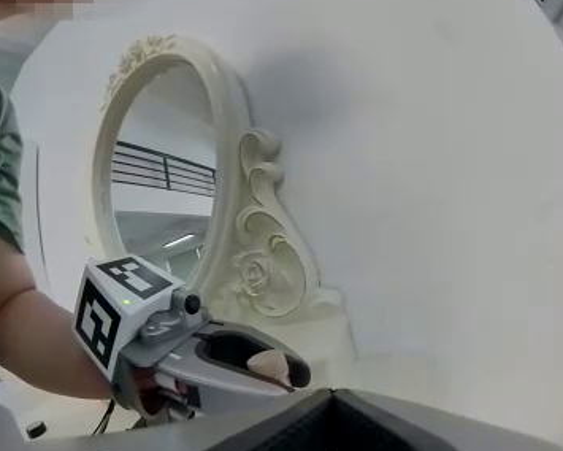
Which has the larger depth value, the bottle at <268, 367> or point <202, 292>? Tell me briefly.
I think point <202, 292>.
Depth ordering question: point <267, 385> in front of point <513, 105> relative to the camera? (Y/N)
Y
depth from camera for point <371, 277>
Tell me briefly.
I'd say 34.9cm.
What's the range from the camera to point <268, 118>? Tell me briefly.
It's roughly 43.6cm from the lens.
